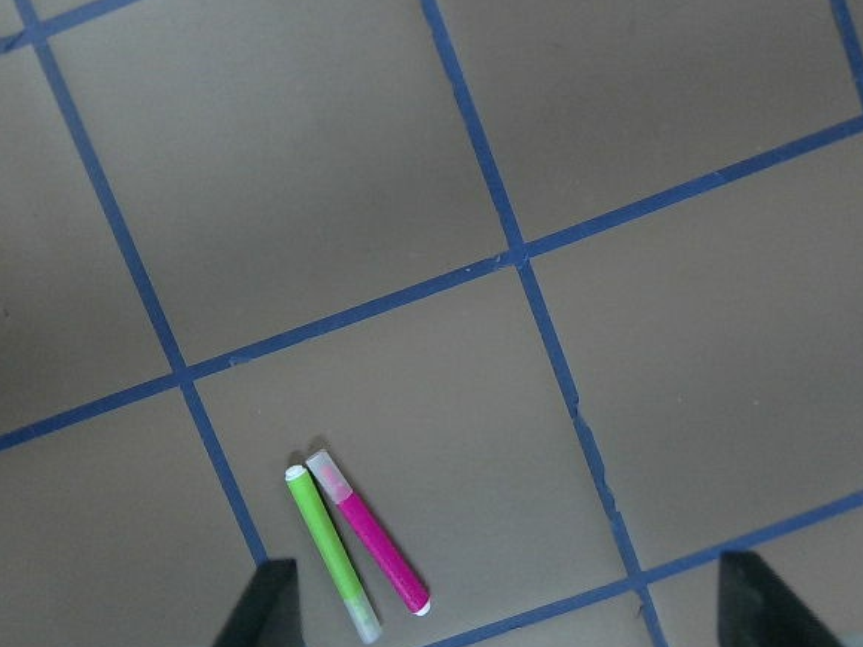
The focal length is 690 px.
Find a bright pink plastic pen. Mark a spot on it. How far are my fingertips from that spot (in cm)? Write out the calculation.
Where the fingertips would meet: pixel (504, 570), depth ≈ 16.0 cm
Bright pink plastic pen: pixel (380, 545), depth ≈ 43.4 cm
Ahead = object depth − fingertip depth = 43.4 − 16.0 = 27.4 cm
Right of the fingertips ≈ -5.8 cm
Down from the fingertips ≈ 8.3 cm
Total distance = √(ahead² + right² + down²) = √(27.4² + (-5.8)² + 8.3²) = 29.2 cm
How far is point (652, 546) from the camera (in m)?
0.43
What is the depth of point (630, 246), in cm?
42.2
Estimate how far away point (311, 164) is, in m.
0.43
